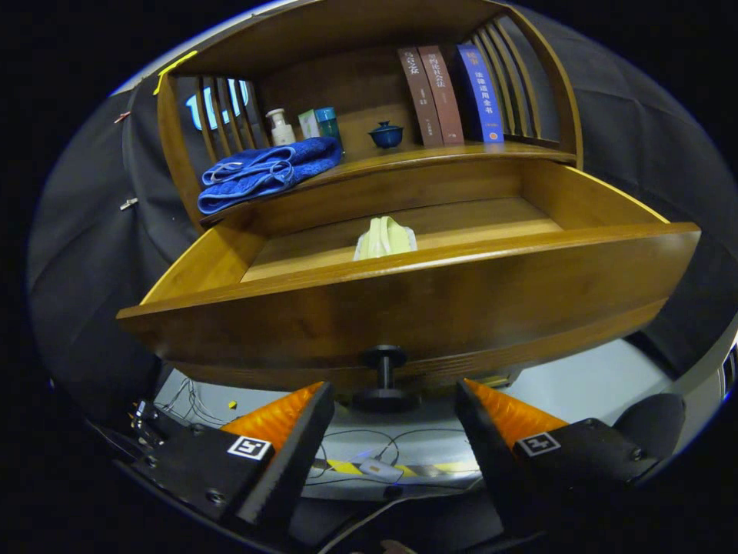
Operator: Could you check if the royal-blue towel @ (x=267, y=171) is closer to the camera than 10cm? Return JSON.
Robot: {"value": false}
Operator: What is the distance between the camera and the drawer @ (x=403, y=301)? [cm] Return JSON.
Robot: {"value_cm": 11}
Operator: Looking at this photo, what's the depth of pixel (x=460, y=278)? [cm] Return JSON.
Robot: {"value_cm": 10}
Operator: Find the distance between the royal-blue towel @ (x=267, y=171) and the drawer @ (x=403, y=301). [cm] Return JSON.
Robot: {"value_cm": 26}
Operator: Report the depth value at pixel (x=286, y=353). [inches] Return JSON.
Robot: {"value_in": 5}
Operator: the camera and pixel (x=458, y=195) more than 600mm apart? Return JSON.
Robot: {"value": false}
